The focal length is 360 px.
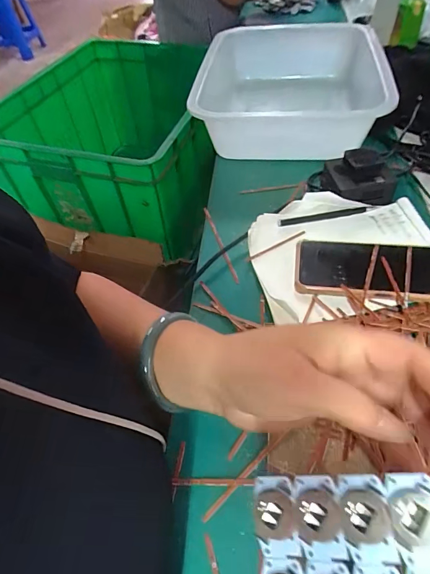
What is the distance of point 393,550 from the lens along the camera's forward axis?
13.2cm

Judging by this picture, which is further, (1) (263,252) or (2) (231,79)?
(2) (231,79)

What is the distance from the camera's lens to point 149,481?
0.294 meters

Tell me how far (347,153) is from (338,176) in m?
0.039

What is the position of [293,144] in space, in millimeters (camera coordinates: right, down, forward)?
(119, -217, 546)

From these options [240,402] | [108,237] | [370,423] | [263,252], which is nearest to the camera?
[370,423]

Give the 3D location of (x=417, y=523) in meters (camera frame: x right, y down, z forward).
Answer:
(0.073, 0.085, 0.130)

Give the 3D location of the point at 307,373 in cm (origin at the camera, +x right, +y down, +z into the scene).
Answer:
(4.8, 4.5, 18.5)

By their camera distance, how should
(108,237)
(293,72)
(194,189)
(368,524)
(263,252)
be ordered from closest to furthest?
1. (368,524)
2. (263,252)
3. (293,72)
4. (108,237)
5. (194,189)

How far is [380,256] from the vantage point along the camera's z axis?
0.405m

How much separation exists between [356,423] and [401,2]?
86.6 cm

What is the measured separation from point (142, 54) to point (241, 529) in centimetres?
125.4

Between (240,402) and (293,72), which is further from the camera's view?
(293,72)

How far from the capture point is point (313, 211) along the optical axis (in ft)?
1.547

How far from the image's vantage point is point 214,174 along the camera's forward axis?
1.999 feet

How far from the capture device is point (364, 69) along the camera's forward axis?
0.704 m

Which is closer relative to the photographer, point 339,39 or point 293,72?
point 339,39

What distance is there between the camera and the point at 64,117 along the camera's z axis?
3.479ft

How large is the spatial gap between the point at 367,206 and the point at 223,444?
351 mm

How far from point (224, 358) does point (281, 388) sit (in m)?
0.038

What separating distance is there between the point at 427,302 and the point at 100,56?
130.2cm

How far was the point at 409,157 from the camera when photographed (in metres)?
0.521

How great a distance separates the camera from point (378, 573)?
13.2cm
